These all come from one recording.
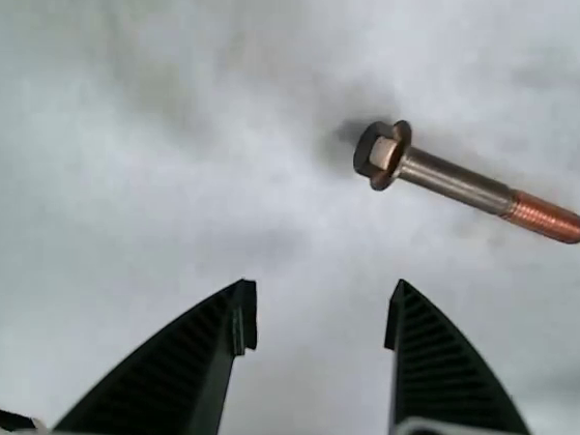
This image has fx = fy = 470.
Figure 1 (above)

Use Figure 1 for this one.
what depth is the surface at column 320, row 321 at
Approximately 17.7 cm.

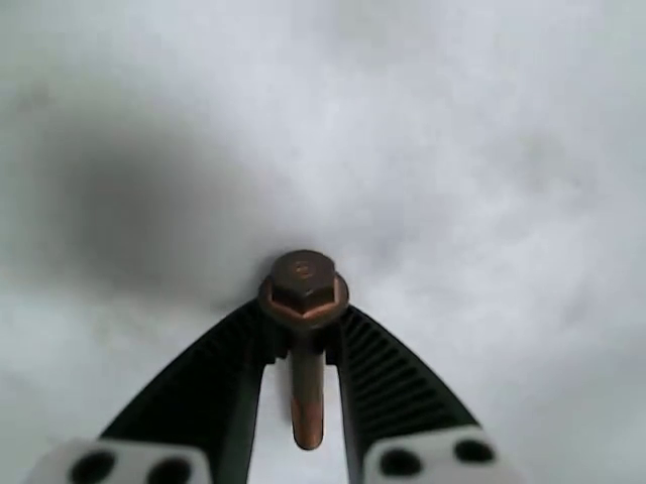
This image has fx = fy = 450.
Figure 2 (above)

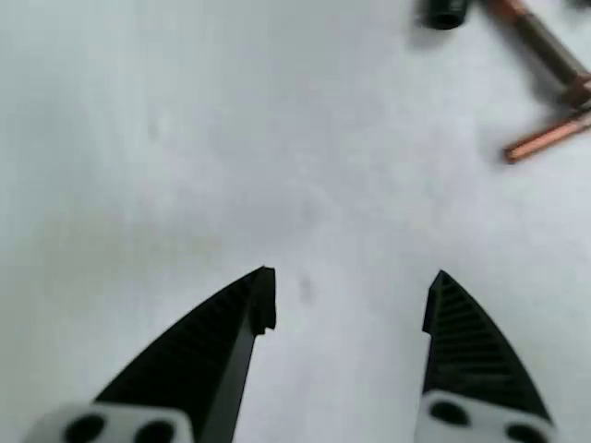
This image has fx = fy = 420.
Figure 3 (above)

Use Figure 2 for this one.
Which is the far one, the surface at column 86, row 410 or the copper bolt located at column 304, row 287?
It would be the surface at column 86, row 410.

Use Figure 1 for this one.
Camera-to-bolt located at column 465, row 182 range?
It's about 14.3 cm away.

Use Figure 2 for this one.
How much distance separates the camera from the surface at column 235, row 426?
Around 8.7 cm.

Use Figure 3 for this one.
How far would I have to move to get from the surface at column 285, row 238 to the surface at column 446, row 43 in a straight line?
Close to 11.5 cm.

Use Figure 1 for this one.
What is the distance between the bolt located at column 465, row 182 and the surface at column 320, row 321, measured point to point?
Estimated: 7.3 cm.

